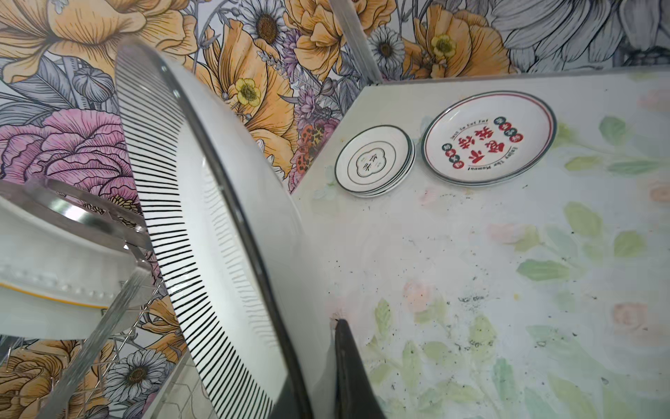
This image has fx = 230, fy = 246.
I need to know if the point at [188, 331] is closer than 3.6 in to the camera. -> No
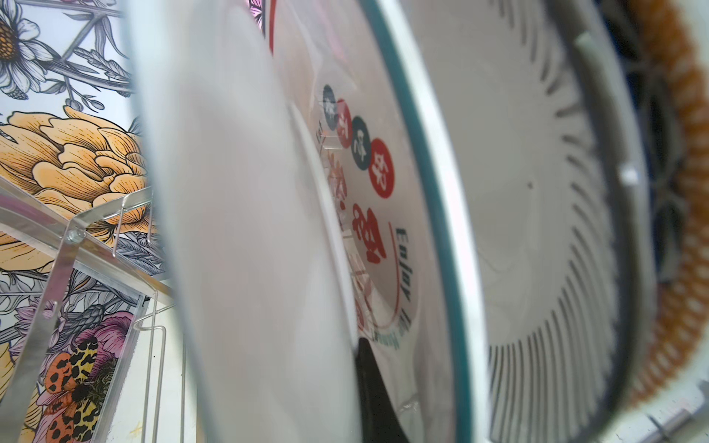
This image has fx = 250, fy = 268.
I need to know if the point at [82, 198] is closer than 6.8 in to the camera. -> No
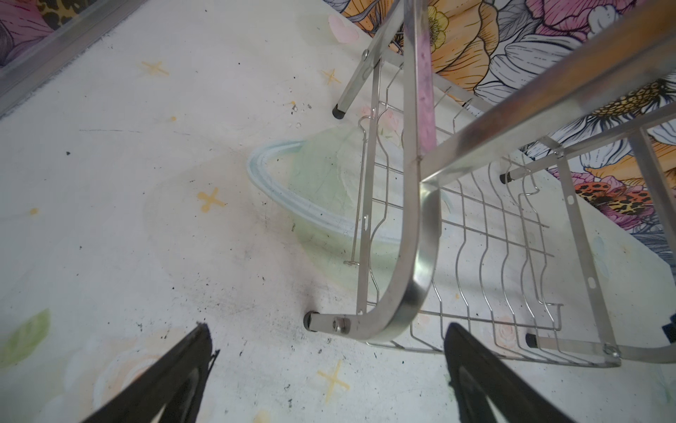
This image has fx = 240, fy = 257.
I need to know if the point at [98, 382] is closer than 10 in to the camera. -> Yes
